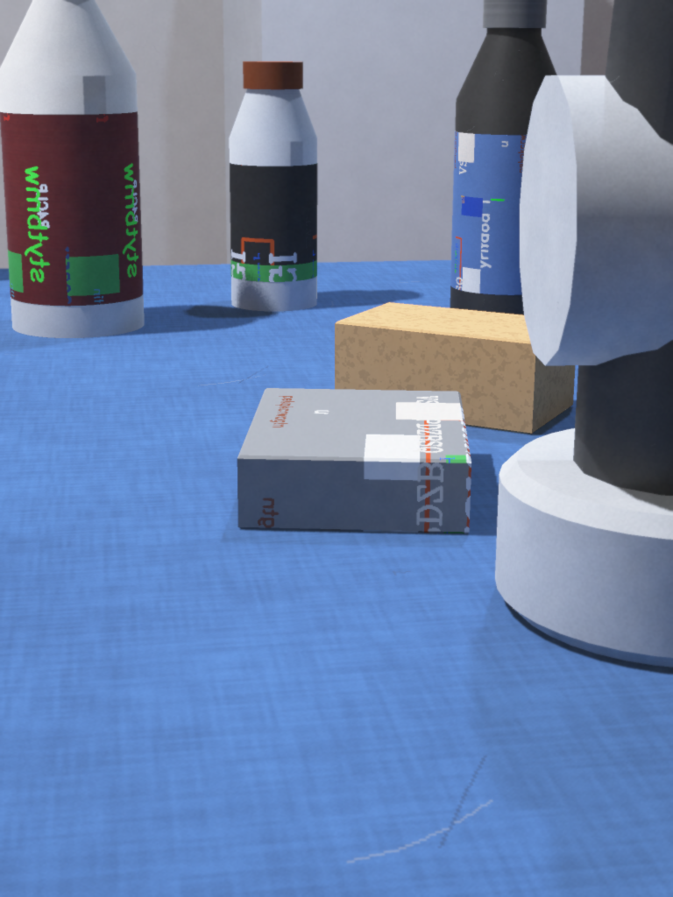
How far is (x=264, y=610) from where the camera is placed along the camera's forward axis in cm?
33.8

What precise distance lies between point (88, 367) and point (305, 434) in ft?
0.671

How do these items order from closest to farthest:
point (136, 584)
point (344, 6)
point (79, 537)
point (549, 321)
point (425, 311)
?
1. point (549, 321)
2. point (136, 584)
3. point (79, 537)
4. point (425, 311)
5. point (344, 6)

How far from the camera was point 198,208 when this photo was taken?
10.722 ft

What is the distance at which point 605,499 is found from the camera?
12.21 inches

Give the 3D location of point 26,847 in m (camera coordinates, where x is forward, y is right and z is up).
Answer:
(0.239, -0.053, -0.068)

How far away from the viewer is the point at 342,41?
207.7cm

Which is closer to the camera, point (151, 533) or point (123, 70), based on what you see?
point (151, 533)

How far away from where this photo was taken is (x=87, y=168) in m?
0.628

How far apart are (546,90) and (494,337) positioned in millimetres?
179

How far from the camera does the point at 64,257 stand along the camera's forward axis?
0.636 m

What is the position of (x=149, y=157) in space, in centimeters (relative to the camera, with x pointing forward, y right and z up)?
(320.0, -42.5, 66.2)

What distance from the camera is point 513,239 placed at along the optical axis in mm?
671

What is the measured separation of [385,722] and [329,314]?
443mm

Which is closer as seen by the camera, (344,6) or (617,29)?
(617,29)

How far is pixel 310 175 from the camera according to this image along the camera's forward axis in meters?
0.706

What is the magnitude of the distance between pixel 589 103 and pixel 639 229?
0.096ft

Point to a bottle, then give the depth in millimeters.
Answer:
[495,156], 661 millimeters
